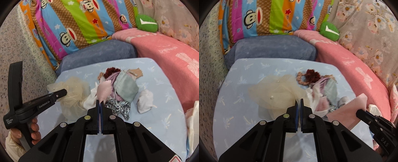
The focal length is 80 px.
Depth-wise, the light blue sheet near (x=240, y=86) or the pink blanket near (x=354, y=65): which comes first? The light blue sheet is closer to the camera.
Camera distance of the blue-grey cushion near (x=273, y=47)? Close to 487 mm.
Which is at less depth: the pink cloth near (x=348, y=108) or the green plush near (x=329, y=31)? The pink cloth, by the look of it.
